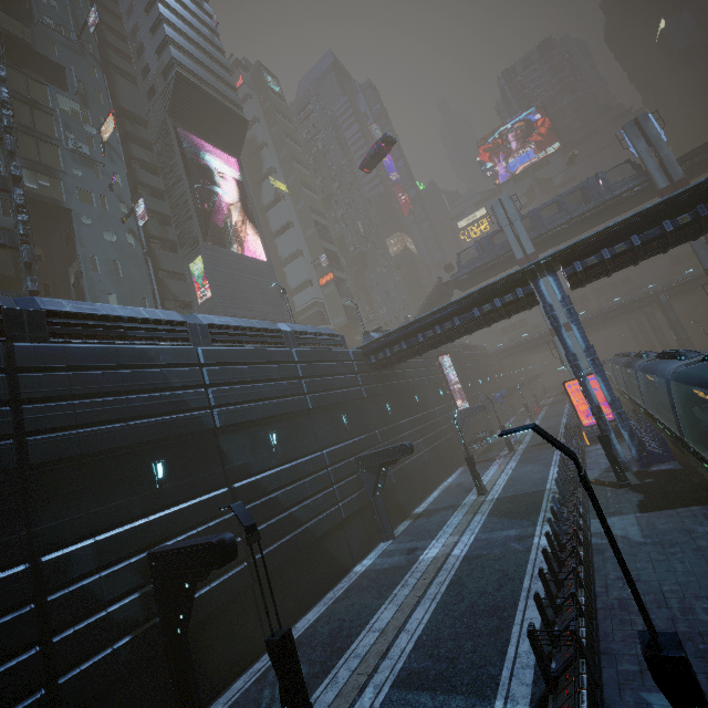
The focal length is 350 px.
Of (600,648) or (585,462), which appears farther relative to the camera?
(585,462)

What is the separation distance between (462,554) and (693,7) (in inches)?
4166

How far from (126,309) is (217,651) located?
41.9ft

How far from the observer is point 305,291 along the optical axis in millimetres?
62719

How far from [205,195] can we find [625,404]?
60946 millimetres

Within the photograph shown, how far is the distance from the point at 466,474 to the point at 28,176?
1565 inches

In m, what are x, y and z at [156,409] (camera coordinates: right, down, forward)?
(-7.16, 2.02, 12.83)

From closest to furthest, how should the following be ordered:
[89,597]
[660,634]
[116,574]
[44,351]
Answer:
[660,634]
[89,597]
[116,574]
[44,351]

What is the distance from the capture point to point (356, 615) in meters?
13.2

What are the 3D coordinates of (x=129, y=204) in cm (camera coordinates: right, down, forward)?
(-1923, -1287, 3039)

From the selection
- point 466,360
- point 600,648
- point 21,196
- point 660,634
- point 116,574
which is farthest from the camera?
point 466,360

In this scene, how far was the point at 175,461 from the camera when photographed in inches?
507

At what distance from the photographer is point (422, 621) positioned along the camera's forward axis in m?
11.5

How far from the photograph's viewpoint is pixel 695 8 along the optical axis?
65375 millimetres

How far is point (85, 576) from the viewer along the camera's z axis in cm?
977

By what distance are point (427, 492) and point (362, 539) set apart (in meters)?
9.35

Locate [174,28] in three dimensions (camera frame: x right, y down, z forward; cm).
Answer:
(-1936, -3509, 3812)

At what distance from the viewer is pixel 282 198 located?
66.6 m

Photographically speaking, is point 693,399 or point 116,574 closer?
point 116,574

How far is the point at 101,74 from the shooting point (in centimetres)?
3325

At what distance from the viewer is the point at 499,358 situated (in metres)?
68.8

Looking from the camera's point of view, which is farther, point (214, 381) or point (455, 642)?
point (214, 381)

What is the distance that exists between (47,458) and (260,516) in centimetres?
764
